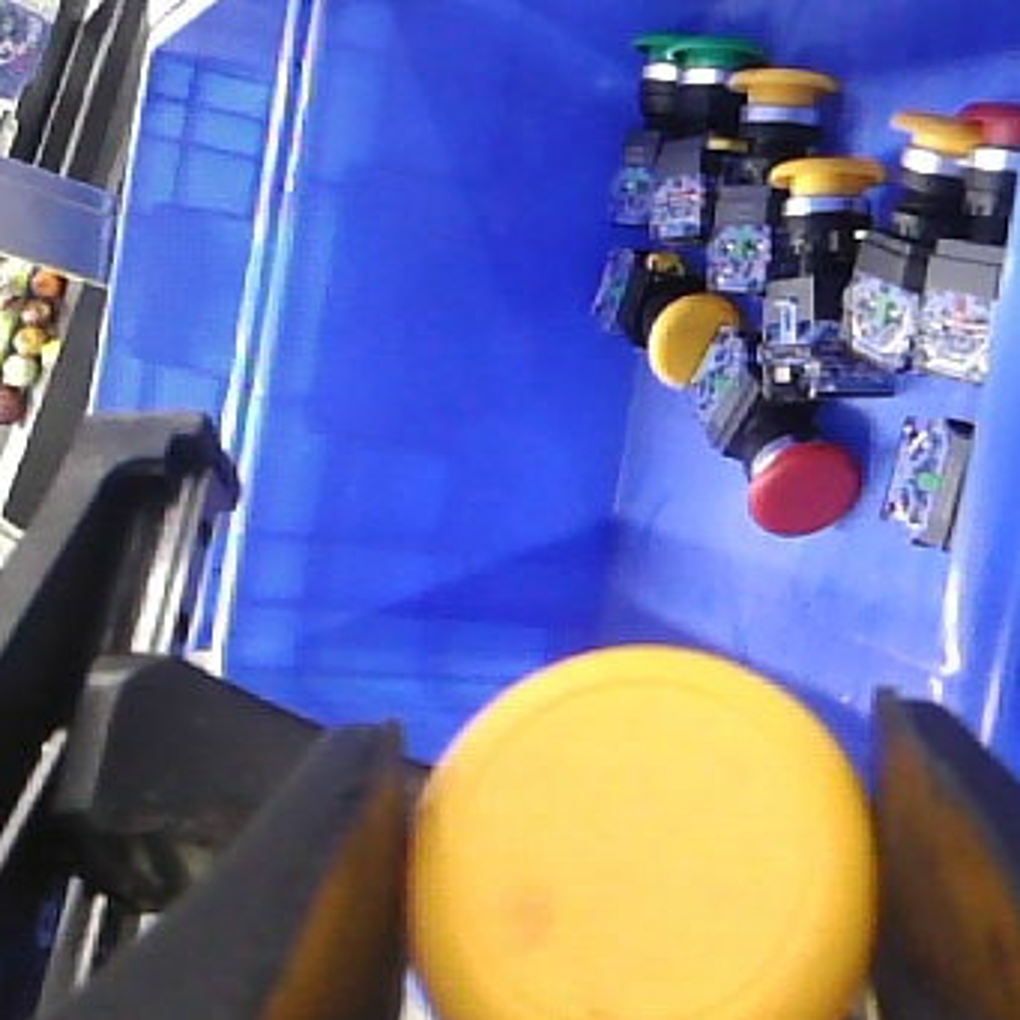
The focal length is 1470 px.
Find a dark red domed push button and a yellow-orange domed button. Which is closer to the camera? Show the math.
Dark red domed push button: pixel (803, 492), depth ≈ 48.0 cm
Yellow-orange domed button: pixel (641, 895), depth ≈ 10.4 cm
Comparison: 10.4 < 48.0
Closer to the camera: yellow-orange domed button
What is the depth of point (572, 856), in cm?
10.5
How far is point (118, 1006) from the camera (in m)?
0.08
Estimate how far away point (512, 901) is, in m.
0.10
